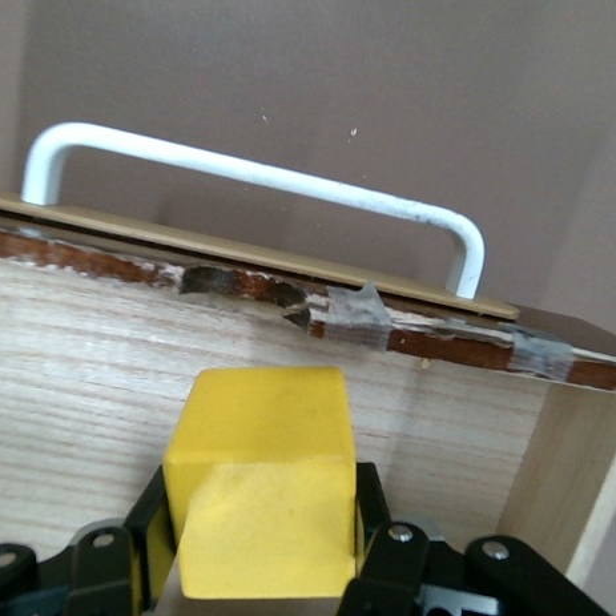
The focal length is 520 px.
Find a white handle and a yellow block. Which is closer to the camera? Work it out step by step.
White handle: pixel (44, 168), depth: about 17.0 cm
Yellow block: pixel (260, 461), depth: about 12.7 cm
Comparison: 12.7 < 17.0
Closer to the camera: yellow block
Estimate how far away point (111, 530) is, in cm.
11.7
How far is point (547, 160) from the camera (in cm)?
32.5
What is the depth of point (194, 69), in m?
0.295
